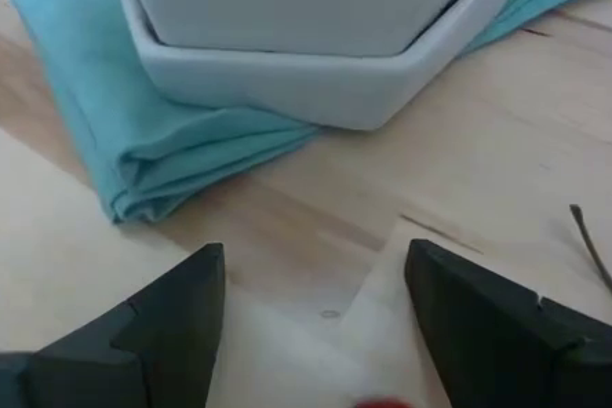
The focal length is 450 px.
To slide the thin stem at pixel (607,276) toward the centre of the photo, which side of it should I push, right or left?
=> right
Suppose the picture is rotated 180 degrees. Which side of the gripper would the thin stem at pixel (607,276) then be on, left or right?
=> left
